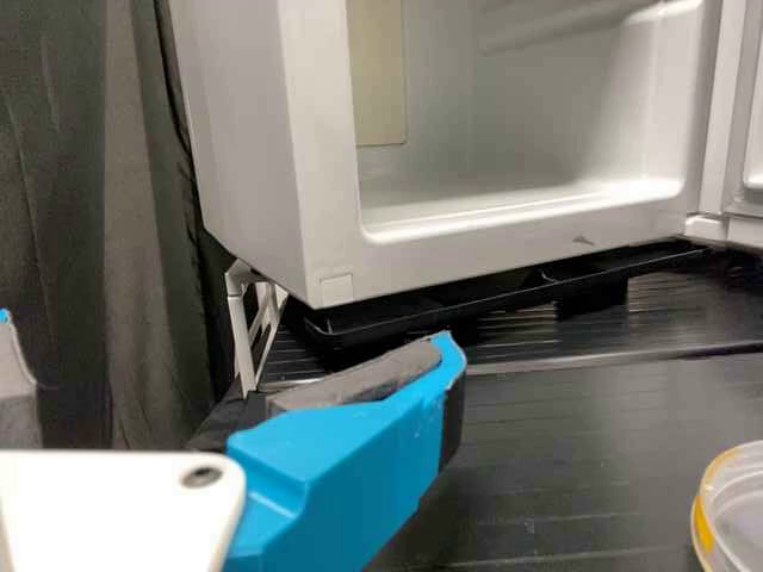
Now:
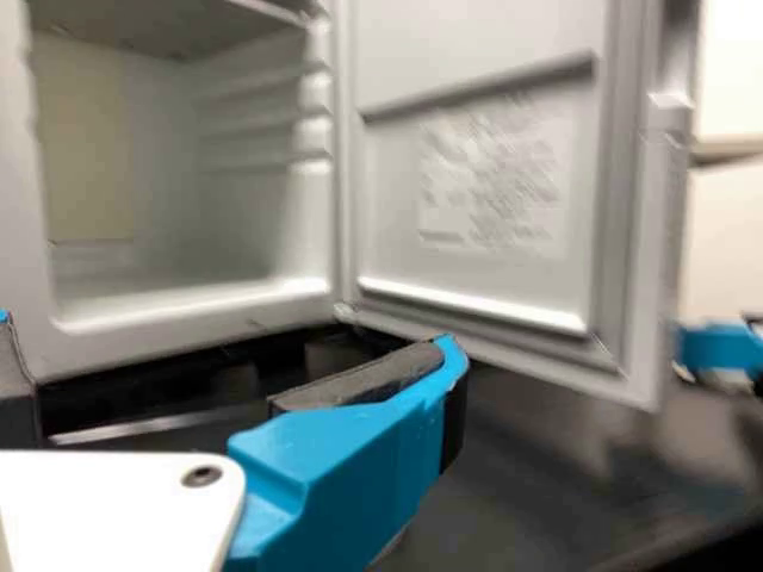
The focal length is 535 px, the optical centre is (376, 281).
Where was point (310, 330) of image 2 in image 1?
[650, 251]
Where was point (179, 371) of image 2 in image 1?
[491, 297]
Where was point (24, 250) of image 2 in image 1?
[325, 132]
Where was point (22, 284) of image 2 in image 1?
[322, 177]
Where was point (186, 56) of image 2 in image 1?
out of view
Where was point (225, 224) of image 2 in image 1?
[512, 117]
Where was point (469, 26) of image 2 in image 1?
out of view
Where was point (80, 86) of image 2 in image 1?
out of view
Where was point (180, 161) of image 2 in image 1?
[461, 40]
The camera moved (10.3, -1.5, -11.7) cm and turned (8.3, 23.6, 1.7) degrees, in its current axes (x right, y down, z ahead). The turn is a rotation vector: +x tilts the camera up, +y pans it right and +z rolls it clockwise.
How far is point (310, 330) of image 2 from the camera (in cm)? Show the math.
In image 1: (650, 251)
Lens distortion: small
With the camera's turn undone = (650, 251) rotated by (-8.3, -23.6, -1.7) degrees = (409, 325)
Parallax in x = 409 − 310 = 99 px
Pixels from centre = 409 − 376 = 33 px
Depth = (focal length × move right − pixels from centre × move ahead) ÷ parallax = (535 × 10.3 − 33 × (-11.7)) ÷ 99 = (5510.5 − (-386.1)) ÷ 99 = 5896.6 ÷ 99 = 59.6 cm
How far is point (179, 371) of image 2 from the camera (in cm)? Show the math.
In image 1: (491, 297)
Lens distortion: small
With the camera's turn undone = (491, 297) rotated by (-8.3, -23.6, -1.7) degrees = (269, 376)
Parallax in x = 269 − 179 = 90 px
Pixels from centre = 269 − 376 = -107 px
Depth = (focal length × move right − pixels from centre × move ahead) ÷ parallax = (535 × 10.3 − (-107) × (-11.7)) ÷ 90 = (5510.5 − 1251.9) ÷ 90 = 4258.6 ÷ 90 = 47.3 cm
